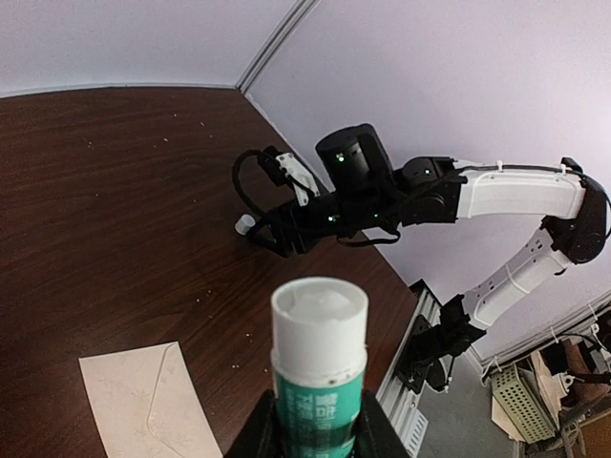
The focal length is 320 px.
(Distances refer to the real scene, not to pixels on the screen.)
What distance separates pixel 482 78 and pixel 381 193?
1.462 feet

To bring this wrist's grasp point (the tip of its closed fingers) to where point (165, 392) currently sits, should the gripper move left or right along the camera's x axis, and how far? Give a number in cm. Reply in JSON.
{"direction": "left", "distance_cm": 15.1}

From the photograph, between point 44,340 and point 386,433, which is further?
point 44,340

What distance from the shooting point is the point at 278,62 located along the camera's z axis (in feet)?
2.51

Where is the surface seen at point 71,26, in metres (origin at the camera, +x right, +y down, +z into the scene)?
(-0.381, -0.333, 0.327)

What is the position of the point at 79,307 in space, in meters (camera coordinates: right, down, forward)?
(-0.240, 0.071, 0.264)

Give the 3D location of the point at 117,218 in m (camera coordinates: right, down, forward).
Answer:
(-0.247, -0.026, 0.353)

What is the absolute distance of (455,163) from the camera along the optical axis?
35.8 cm

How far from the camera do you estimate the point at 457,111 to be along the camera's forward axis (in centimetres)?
60.6

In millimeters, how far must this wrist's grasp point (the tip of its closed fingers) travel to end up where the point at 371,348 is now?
456

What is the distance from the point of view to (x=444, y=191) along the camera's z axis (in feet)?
1.09

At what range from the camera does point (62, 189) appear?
12.36 inches

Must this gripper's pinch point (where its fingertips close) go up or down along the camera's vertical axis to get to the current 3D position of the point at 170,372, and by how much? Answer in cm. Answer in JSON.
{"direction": "down", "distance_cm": 8.7}

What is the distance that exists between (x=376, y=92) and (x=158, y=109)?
0.47m

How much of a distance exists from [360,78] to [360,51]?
2.72 inches

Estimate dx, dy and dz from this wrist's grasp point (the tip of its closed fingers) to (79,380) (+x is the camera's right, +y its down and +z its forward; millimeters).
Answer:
(-220, 79, 132)

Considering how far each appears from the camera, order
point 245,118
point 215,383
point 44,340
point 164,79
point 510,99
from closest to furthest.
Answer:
point 44,340 → point 215,383 → point 510,99 → point 164,79 → point 245,118

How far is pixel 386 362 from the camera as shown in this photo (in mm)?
519

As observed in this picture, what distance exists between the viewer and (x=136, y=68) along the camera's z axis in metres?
0.51

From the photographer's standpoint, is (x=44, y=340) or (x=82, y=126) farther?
(x=82, y=126)

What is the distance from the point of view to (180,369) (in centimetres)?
30.2

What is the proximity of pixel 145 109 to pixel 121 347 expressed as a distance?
1.390 ft

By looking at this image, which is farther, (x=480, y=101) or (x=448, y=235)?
(x=448, y=235)

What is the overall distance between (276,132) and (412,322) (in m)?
0.54

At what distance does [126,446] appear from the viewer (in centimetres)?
21.8

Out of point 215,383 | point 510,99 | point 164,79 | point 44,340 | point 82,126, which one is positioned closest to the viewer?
point 44,340

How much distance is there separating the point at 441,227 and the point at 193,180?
0.54 m
